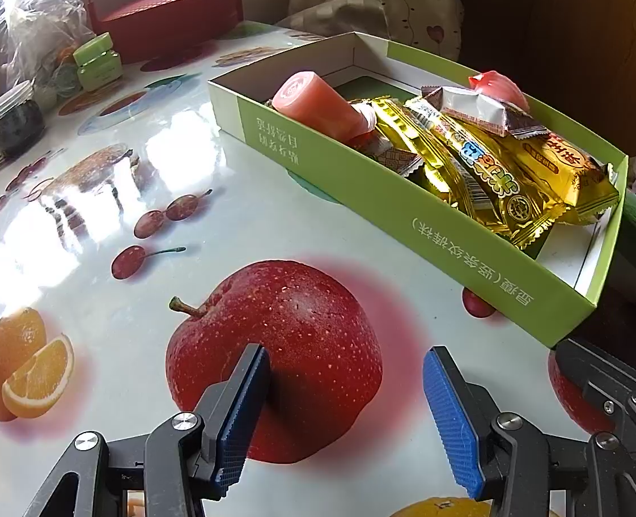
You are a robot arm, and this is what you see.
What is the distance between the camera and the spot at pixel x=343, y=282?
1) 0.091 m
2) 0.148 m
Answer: 2
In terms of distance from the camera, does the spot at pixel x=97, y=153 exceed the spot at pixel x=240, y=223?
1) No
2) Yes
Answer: 2
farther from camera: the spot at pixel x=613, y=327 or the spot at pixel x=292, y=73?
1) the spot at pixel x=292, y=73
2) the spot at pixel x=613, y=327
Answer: 1
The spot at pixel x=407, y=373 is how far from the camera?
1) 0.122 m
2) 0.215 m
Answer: 1
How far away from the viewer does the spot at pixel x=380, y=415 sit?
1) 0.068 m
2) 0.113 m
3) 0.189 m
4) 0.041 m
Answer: 2
